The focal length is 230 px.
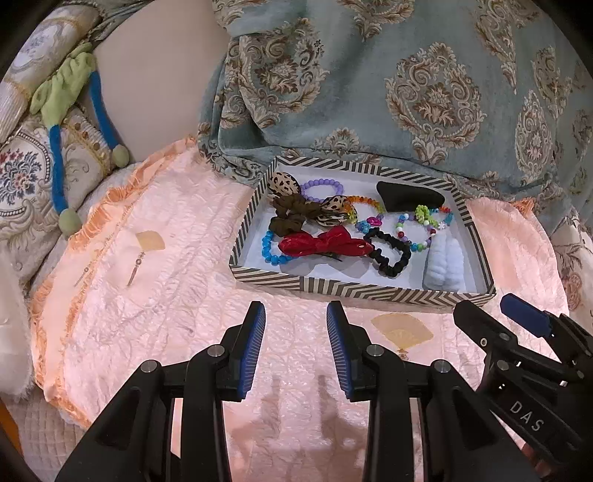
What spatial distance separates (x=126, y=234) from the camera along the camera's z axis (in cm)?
31.1

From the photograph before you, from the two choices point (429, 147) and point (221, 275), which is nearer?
point (221, 275)

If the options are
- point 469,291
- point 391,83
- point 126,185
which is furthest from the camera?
point 126,185

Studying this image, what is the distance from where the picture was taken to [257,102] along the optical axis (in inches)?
13.40

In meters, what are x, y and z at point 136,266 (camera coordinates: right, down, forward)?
(-0.239, 0.026, 0.279)

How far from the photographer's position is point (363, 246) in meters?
0.259

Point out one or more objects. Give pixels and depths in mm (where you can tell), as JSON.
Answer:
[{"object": "black scrunchie", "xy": [391, 252], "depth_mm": 283}, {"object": "red bow", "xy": [326, 243], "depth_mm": 264}, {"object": "brown scrunchie", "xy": [293, 215], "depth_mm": 289}, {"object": "shallow striped box", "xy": [371, 293], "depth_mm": 229}, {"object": "green-and-blue plush toy", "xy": [59, 111]}, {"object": "white fluffy scrunchie", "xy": [445, 265], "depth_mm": 231}]

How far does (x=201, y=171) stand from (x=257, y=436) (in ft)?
1.445

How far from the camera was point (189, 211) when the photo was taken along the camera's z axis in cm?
34.0

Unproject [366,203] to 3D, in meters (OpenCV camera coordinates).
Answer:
(0.108, -0.070, 0.338)

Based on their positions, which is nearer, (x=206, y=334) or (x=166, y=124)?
(x=206, y=334)

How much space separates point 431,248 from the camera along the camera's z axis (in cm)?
25.7

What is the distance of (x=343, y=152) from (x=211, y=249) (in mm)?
281

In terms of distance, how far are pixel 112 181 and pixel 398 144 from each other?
2.357 feet

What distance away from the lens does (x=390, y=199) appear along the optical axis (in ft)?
1.026

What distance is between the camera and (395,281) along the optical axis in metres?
0.258

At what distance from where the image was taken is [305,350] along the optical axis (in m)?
0.210

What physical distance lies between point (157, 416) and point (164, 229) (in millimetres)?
333
